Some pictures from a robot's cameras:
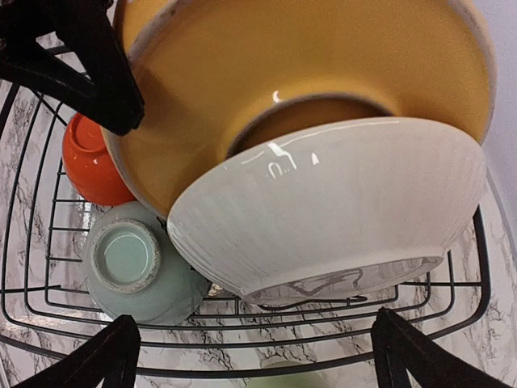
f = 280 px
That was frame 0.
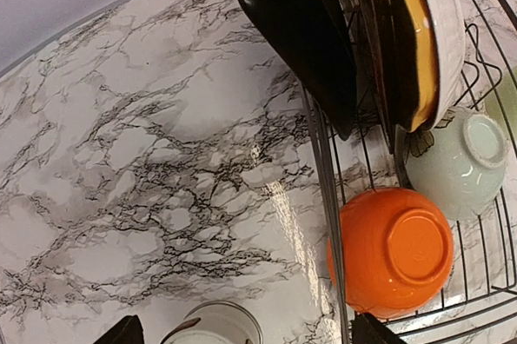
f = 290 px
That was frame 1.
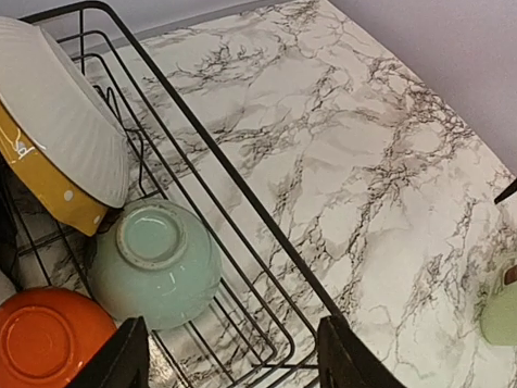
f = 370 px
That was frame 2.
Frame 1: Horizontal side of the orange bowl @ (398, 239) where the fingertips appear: left
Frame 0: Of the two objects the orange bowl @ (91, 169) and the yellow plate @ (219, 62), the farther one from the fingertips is the orange bowl.
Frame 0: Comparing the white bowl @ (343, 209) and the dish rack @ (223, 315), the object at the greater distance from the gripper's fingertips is the dish rack.
